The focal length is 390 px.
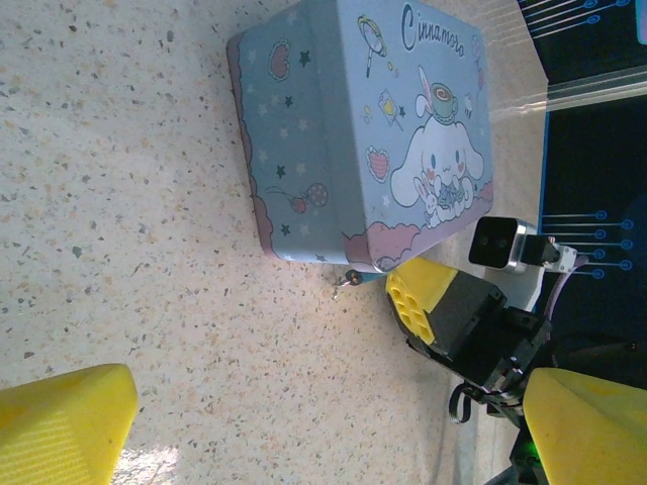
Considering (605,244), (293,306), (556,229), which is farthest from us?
(556,229)

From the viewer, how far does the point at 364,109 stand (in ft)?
0.55

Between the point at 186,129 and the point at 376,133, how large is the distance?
9.0 cm

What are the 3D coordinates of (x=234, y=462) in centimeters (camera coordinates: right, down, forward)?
(-4.8, 11.8, 20.9)

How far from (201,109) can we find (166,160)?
3.3 centimetres

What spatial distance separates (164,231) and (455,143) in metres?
0.17

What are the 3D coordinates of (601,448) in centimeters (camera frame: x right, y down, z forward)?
(4.9, 3.6, 6.9)

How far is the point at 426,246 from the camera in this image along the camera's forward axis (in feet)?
0.70

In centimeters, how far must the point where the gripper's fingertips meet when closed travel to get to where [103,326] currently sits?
11.3

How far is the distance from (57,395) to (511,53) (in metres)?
0.68

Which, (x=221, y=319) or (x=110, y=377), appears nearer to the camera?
(x=110, y=377)

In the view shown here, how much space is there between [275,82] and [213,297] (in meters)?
0.11

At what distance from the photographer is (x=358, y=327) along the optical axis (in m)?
0.29

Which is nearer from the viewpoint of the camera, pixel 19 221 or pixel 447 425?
pixel 19 221

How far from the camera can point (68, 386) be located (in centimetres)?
7.7

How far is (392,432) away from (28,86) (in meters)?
0.34

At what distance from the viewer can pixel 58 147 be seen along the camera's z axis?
0.481 feet

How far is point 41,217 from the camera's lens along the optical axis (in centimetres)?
14.3

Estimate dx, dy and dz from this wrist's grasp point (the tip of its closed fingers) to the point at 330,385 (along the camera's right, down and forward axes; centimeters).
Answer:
(0.3, 6.4, 17.7)

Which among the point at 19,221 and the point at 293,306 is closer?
the point at 19,221

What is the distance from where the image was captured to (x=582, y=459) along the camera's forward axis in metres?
0.07

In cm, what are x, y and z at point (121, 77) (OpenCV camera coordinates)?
(-8.5, -6.9, 16.4)

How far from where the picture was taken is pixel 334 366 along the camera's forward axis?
0.898ft

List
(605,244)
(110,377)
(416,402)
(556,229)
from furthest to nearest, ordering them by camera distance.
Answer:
(556,229)
(605,244)
(416,402)
(110,377)

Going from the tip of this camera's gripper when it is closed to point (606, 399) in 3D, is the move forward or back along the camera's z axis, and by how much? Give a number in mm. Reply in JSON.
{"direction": "back", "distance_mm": 21}

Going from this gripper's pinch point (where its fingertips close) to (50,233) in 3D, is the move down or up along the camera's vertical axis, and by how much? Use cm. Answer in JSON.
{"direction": "up", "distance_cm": 3.7}

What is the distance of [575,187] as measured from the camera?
29.90 inches
